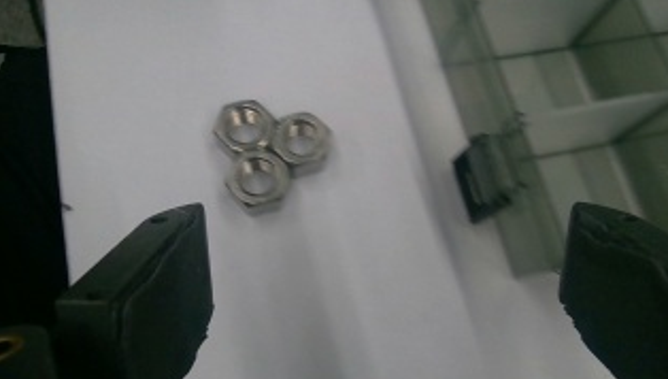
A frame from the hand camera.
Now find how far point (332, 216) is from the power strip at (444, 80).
I can't find the power strip in this picture.

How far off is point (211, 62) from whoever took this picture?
Close to 19.3 cm.

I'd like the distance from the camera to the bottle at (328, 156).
This image doesn't seem to have a bottle in it.

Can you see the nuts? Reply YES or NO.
YES

